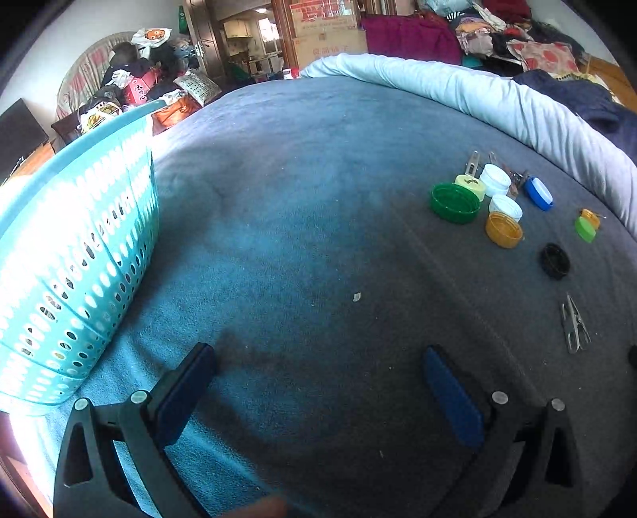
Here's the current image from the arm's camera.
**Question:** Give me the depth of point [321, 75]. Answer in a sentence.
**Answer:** Its depth is about 83 cm.

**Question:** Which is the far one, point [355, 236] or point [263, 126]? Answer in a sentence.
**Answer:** Point [263, 126] is the more distant one.

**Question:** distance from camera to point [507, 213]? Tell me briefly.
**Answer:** Somewhere near 16 cm.

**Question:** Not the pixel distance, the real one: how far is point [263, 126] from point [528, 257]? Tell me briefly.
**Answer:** Just about 49 cm.

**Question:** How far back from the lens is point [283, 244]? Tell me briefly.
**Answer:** 20 cm.

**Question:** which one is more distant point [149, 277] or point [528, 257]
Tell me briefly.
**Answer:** Looks like point [149, 277].

